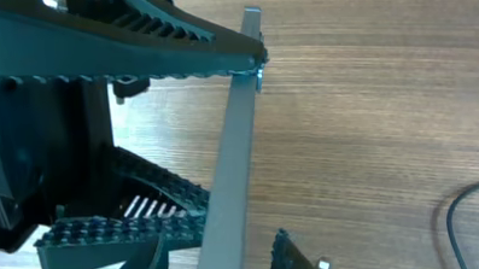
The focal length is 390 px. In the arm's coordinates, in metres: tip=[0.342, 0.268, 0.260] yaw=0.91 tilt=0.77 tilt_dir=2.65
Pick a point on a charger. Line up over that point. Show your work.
Charger: at (450, 220)
Where the gripper would land: (218, 253)
Error right in the image ≈ 0.154 m
Error up in the image ≈ 0.021 m
Image right, in the arm's axes = (cos(yaw), sin(yaw)) = (cos(0.91), sin(0.91)) = (0.614, 0.790)
Image up, in the arm's axes = (-sin(yaw), cos(yaw)) = (-0.790, 0.614)
Move = error right * image right + error up * image up = 0.154 * (0.614, 0.790) + 0.021 * (-0.790, 0.614) = (0.078, 0.135) m
Goal = tip + move = (0.342, 0.268) + (0.078, 0.135) = (0.420, 0.403) m
Distance to move = sqrt(0.078^2 + 0.135^2) = 0.156 m
Already lined up (within 0.02 m)? 0.156 >= 0.02, so no
